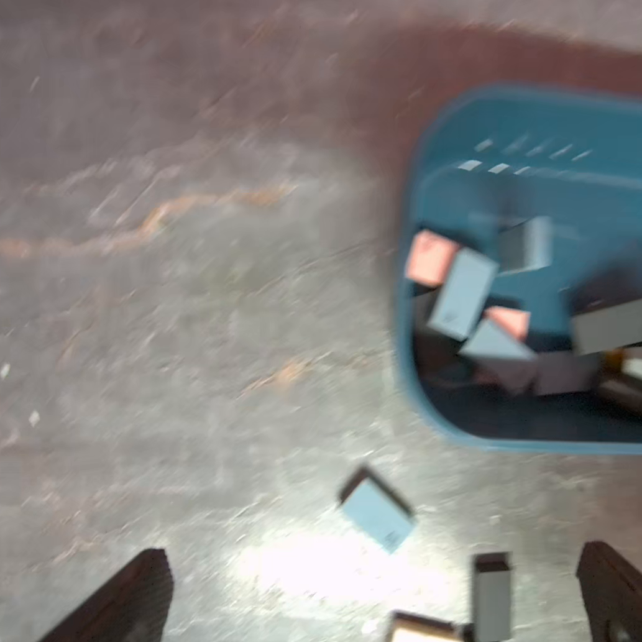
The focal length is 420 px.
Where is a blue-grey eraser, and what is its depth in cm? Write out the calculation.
Position in the image: (372, 509)
Edge pixels: (352, 491), (405, 539)
Size in pixels = √((405 - 352)² + (539 - 491)²) = 72 px
True size ≈ 4.4 cm
Depth = focal length × true size / size in pixels = 420 × 4.4 / 72 = 25.7 cm
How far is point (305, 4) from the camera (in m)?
0.248
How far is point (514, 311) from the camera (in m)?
0.260
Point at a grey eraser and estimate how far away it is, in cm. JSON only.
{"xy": [621, 325], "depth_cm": 24.9}
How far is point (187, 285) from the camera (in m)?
0.246
